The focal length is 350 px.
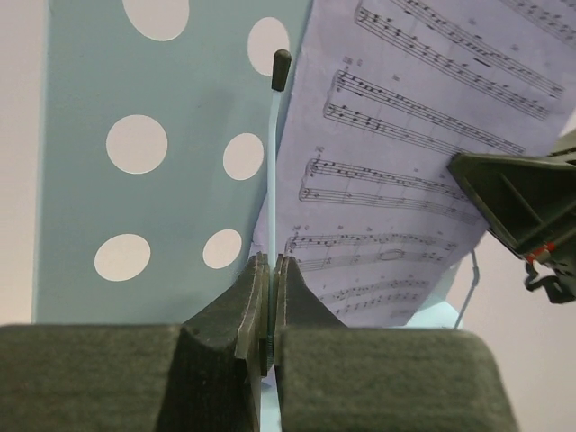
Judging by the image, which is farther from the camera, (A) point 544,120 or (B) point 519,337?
(B) point 519,337

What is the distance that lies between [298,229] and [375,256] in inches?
3.17

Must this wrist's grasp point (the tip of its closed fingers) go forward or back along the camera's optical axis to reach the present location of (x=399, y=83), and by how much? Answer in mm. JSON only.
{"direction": "forward", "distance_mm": 38}

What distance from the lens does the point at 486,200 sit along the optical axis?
9.69 inches

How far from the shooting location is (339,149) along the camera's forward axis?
190 mm

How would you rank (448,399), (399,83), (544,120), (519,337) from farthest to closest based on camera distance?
(519,337) > (544,120) > (399,83) > (448,399)

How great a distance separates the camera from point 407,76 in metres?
0.19

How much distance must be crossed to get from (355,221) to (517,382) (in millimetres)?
704

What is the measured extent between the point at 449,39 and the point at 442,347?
0.658 feet

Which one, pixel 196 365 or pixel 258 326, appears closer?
pixel 196 365

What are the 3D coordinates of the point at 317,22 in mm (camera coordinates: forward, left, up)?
(156, -12, 88)

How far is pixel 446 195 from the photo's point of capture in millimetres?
250

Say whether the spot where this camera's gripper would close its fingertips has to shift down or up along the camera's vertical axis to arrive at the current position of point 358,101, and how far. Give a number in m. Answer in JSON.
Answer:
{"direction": "up", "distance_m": 0.080}

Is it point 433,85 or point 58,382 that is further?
point 433,85

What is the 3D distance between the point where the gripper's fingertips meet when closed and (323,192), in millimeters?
65

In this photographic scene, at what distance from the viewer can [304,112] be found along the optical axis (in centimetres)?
17.0

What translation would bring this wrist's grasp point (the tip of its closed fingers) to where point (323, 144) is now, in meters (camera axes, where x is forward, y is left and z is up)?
(0.034, -0.024, 0.058)

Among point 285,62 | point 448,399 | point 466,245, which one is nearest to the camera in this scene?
point 448,399

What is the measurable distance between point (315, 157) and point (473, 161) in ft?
0.39

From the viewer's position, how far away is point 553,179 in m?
0.24

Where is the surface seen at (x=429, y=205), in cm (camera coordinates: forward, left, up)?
(24.9, -9.8, 1.0)

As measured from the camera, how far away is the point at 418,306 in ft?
1.04

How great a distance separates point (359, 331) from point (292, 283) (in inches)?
2.98

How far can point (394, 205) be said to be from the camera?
0.23 meters

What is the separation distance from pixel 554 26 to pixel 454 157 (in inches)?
3.58

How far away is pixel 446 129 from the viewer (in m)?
0.22

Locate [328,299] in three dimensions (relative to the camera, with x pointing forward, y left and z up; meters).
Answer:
(0.242, -0.025, -0.054)
